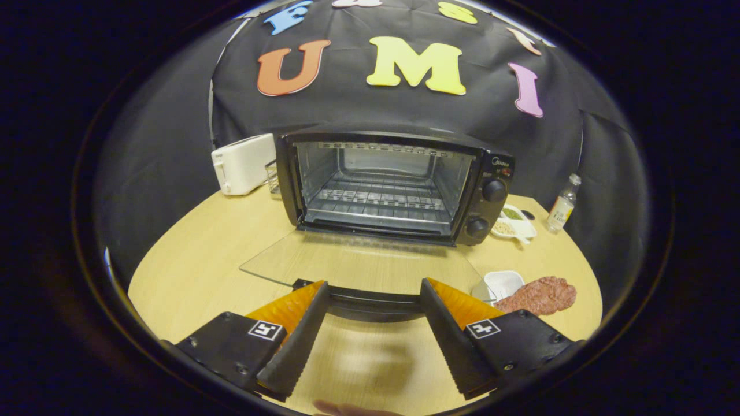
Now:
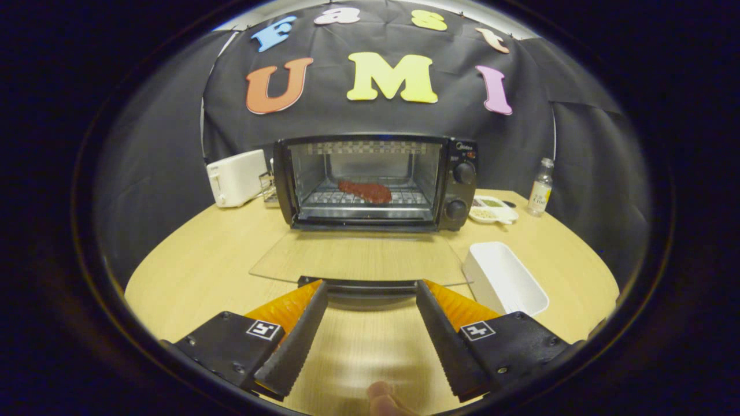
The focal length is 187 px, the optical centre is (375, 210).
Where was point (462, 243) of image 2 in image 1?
[477, 261]
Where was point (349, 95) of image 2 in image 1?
[369, 79]
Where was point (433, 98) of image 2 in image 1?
[461, 90]
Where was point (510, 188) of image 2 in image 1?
[530, 194]
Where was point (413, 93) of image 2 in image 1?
[440, 83]
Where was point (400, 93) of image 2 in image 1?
[425, 82]
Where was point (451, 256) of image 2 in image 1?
[463, 274]
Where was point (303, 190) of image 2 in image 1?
[310, 189]
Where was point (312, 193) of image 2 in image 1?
[321, 189]
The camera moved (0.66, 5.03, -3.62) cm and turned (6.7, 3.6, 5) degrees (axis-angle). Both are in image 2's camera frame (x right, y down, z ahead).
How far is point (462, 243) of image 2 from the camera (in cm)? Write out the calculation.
In image 1: (477, 261)
Lens distortion: too large to triangulate
Estimated depth: about 32.1 cm
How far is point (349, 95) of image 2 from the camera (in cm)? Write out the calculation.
In image 1: (369, 79)
Lens distortion: too large to triangulate
Estimated depth: about 58.0 cm
